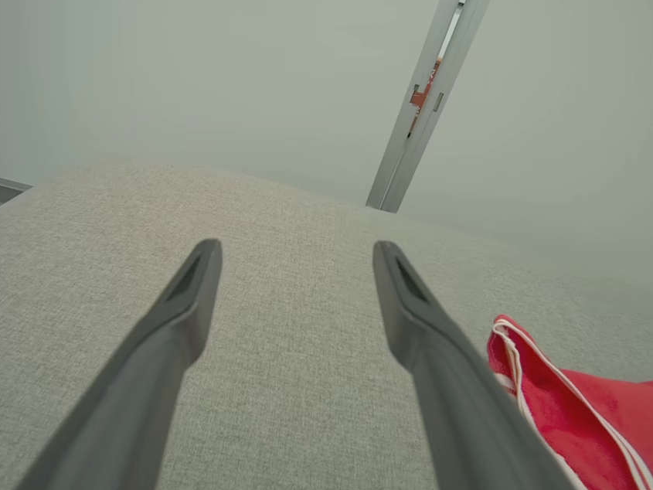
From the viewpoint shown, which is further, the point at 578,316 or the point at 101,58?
the point at 101,58

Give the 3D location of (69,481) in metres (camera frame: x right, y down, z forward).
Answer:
(-0.036, 0.033, 0.048)

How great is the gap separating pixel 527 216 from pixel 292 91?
1.862 ft

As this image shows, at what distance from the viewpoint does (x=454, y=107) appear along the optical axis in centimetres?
74.9

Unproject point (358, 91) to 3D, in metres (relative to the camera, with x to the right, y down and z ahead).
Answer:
(0.061, -0.299, 0.736)

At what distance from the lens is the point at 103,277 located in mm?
267

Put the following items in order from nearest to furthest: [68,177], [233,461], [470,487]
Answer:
[470,487]
[233,461]
[68,177]

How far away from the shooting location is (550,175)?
0.811 m

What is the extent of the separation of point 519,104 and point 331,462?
75.2 cm

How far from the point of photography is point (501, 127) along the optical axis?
76.5cm

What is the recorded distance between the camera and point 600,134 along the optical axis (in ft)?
2.516

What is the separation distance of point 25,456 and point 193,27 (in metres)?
0.733

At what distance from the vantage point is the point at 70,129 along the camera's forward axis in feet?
2.534

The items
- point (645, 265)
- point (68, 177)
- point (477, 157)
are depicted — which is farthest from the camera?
point (645, 265)

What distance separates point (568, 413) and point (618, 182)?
75.3 cm

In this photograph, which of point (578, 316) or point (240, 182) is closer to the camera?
point (578, 316)

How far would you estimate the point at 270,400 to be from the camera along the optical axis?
225mm

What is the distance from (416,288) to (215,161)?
786 millimetres

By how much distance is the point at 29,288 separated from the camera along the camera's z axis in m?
0.240

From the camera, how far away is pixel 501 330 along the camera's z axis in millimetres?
276

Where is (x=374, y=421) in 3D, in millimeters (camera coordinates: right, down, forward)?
(28, 107, 235)

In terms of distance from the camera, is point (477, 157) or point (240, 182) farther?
point (477, 157)
